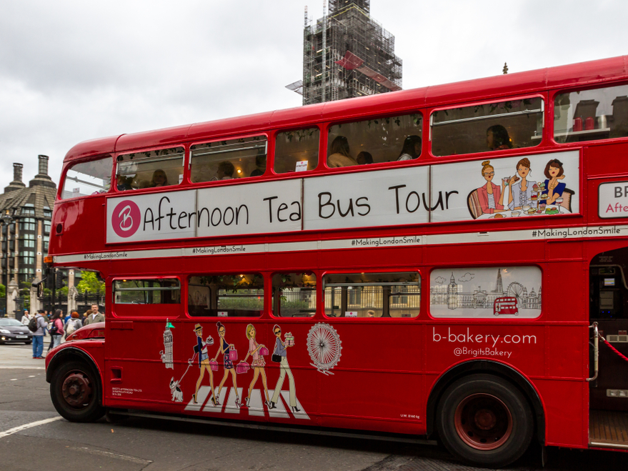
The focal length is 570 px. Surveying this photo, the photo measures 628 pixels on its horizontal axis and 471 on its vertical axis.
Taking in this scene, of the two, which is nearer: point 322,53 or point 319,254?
point 319,254

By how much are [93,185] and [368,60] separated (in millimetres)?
72813

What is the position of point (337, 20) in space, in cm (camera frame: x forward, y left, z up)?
(7544, -315, 2868)

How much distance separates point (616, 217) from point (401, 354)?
272 cm

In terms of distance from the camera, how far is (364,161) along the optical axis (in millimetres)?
6970

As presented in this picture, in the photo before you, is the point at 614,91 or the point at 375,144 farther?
the point at 375,144

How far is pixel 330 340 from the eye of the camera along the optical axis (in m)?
6.98

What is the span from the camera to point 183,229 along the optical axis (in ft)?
26.3

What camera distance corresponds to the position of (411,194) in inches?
259

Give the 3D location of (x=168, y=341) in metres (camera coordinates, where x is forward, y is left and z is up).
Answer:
(8.13, 2.07, -1.52)

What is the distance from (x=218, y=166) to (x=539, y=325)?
4.62 metres

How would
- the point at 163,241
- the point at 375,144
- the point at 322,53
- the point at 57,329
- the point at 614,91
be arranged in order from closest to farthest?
the point at 614,91 < the point at 375,144 < the point at 163,241 < the point at 57,329 < the point at 322,53

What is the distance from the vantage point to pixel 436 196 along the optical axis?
6460 millimetres

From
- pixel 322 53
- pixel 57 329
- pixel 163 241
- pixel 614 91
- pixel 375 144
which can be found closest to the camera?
pixel 614 91

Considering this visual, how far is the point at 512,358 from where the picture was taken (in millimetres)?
6002

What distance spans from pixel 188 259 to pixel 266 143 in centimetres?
196

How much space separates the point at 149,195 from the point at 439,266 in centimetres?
438

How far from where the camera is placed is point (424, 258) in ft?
21.2

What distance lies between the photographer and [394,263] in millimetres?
6617

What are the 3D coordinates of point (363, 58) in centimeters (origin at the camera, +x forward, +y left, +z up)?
(7637, -667, 2394)

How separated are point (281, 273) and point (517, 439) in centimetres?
338

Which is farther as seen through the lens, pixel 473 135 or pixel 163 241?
pixel 163 241

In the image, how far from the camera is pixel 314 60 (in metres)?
77.2
